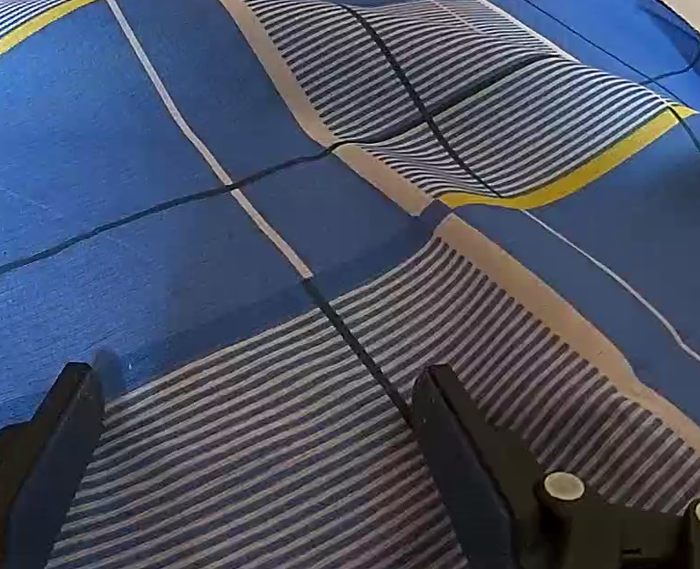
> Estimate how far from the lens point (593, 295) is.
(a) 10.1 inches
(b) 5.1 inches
(b) 5.1 inches
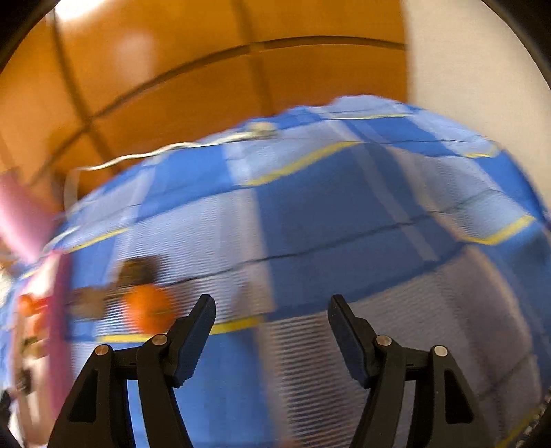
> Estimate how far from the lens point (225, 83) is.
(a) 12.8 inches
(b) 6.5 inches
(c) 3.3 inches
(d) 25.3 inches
(a) 12.8 inches
